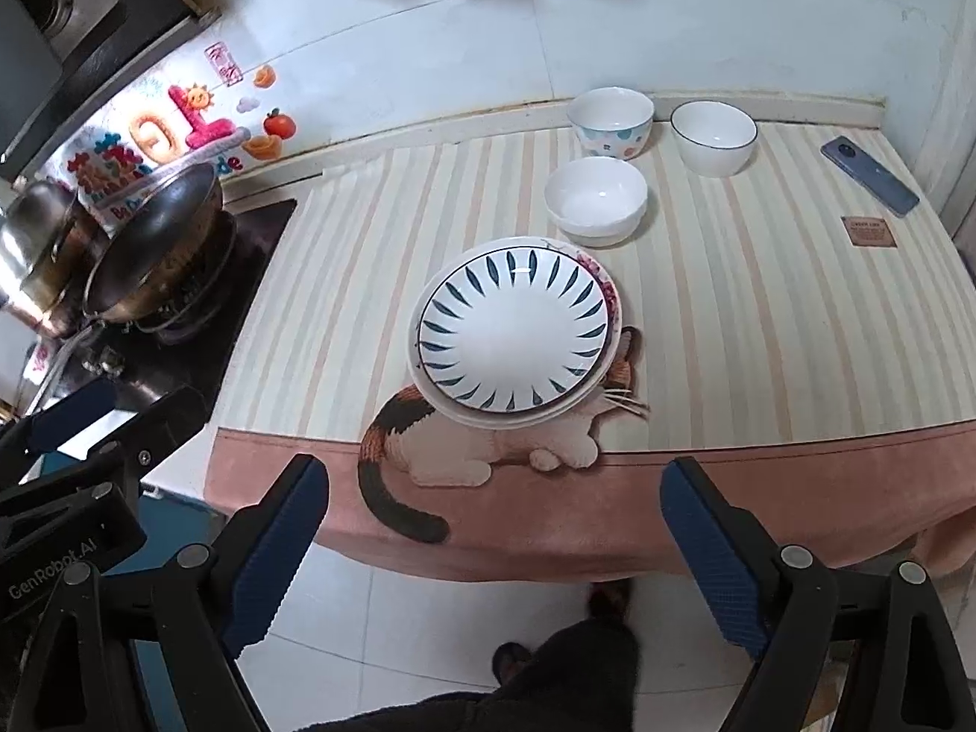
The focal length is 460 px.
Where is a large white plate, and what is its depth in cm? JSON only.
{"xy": [518, 354], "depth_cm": 42.1}
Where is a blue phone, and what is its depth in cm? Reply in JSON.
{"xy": [858, 165], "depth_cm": 44.6}
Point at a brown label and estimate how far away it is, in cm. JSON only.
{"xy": [870, 232], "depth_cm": 40.3}
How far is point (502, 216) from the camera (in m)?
0.543
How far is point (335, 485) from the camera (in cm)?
41.5
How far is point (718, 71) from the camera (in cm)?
50.0
